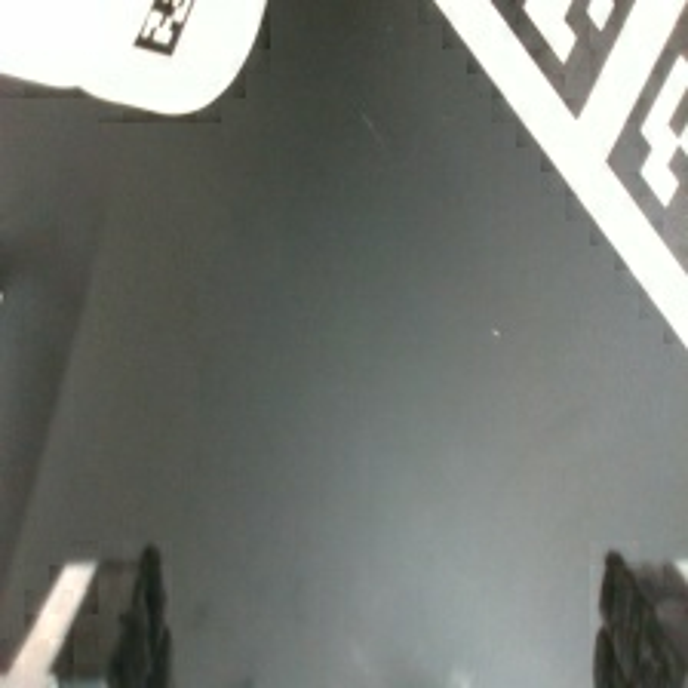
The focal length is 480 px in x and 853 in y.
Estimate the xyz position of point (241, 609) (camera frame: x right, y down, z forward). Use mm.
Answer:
(-52, 74, 236)

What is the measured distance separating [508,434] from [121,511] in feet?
0.592

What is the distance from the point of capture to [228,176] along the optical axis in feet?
0.654

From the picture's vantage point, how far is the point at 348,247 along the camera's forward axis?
199 mm

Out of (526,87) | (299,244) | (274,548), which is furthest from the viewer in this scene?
(274,548)

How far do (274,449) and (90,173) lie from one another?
4.02 inches

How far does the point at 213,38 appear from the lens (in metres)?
0.168

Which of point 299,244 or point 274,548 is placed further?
point 274,548

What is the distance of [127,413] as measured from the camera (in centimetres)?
22.4

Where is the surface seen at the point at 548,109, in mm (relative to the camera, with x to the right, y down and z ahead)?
(74, -48, 182)

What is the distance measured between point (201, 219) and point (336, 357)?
6.6cm

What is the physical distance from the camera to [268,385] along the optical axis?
0.214 m

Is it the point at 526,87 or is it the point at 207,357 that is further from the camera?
the point at 207,357

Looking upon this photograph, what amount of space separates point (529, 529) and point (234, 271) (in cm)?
14.3

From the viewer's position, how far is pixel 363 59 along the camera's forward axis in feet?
0.609

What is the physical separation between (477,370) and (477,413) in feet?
0.036

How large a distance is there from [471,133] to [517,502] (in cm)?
9.2

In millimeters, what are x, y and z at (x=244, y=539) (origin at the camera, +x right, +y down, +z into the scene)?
(-49, 53, 229)

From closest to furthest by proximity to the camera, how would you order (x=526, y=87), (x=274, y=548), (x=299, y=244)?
(x=526, y=87), (x=299, y=244), (x=274, y=548)

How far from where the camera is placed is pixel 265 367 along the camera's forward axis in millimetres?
213

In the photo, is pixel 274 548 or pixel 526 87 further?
pixel 274 548

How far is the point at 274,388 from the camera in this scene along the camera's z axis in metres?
0.214

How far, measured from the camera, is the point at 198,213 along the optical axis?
0.667ft
